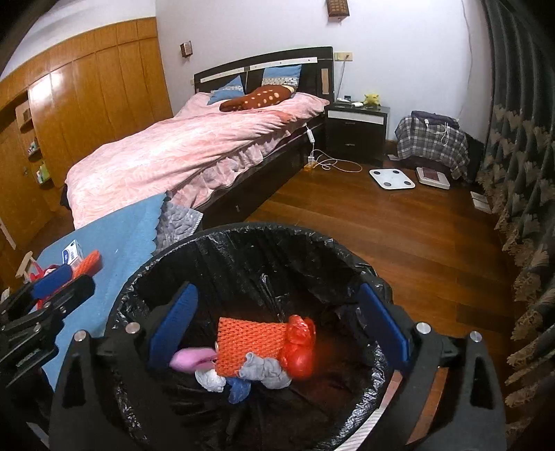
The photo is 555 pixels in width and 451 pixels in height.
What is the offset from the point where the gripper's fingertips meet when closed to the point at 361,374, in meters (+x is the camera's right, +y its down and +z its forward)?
(0.075, 0.097, 0.020)

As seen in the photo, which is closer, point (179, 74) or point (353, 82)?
point (353, 82)

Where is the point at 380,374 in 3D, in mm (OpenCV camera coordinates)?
(86, 125, 134)

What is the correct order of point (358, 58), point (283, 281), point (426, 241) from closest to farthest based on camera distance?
point (283, 281), point (426, 241), point (358, 58)

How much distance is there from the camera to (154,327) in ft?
0.224

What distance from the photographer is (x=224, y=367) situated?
0.273m

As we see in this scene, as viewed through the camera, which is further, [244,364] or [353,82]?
[353,82]

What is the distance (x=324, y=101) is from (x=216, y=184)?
1.354 meters

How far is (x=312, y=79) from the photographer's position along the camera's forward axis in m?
1.592

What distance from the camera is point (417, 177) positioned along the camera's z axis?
1375 millimetres

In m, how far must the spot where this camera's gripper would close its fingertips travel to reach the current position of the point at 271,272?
0.214

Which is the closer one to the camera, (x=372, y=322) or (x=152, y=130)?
(x=372, y=322)

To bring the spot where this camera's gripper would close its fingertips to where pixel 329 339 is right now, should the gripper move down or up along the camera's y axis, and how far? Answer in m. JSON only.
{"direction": "down", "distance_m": 0.106}

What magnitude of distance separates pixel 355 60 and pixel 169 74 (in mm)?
2871

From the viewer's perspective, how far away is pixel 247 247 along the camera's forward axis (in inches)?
12.99

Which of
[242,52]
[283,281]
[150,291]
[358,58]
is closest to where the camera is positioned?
[150,291]

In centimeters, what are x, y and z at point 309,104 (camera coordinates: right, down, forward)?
(25.3, -99.1, 150.2)

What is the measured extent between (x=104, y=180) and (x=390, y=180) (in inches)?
65.81

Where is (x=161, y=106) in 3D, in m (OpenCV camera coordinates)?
(-1.951, -2.016, 2.713)

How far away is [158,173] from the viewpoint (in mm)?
715

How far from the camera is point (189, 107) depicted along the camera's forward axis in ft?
6.676

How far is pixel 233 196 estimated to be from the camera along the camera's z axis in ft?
3.395

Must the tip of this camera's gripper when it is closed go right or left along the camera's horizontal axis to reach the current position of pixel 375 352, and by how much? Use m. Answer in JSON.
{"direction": "right", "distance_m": 0.084}

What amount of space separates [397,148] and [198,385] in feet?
6.193

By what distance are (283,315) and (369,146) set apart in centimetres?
155.6

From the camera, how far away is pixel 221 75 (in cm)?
203.1

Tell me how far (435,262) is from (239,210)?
1.039 meters
